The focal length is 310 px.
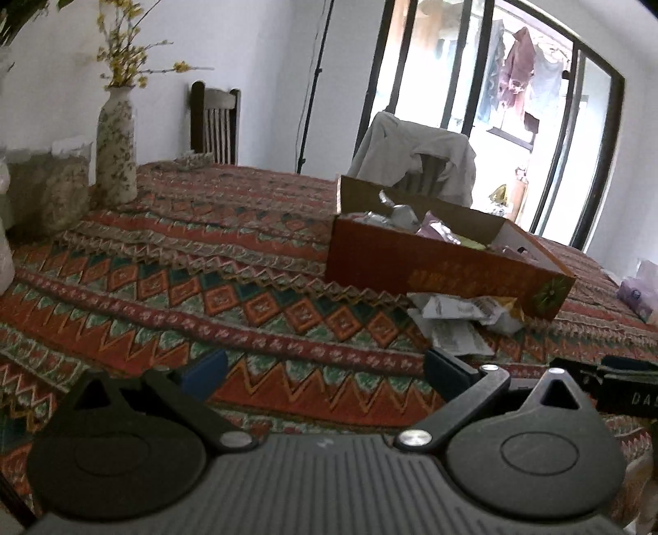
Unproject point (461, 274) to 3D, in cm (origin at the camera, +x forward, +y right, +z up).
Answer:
(30.8, 14.4, 0.0)

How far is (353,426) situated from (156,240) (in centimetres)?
29.6

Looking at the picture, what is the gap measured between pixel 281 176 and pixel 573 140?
2697mm

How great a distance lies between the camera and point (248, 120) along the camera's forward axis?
4.504 ft

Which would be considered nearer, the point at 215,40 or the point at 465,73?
the point at 215,40

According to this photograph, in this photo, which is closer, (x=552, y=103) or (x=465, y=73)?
(x=465, y=73)

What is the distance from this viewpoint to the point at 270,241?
1.245ft

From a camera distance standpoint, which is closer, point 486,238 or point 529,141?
point 486,238

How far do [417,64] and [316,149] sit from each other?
994mm

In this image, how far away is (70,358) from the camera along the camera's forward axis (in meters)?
0.158

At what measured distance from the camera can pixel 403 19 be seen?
1.537 meters

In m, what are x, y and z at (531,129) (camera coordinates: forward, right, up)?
(2.951, 2.593, 1.836)

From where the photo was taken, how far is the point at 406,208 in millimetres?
352

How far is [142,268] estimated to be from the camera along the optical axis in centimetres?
27.3

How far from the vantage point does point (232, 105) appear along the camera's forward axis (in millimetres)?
1039

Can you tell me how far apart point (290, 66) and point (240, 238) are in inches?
70.34

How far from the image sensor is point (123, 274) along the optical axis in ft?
0.842

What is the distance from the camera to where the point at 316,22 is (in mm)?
1462

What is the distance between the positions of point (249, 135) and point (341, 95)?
714mm

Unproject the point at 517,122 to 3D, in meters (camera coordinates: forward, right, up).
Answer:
(2.939, 2.363, 1.893)

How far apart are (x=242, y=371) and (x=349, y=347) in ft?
0.284

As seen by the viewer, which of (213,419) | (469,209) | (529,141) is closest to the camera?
(213,419)

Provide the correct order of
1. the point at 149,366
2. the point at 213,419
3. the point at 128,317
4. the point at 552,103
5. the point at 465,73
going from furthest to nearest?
1. the point at 552,103
2. the point at 465,73
3. the point at 128,317
4. the point at 149,366
5. the point at 213,419
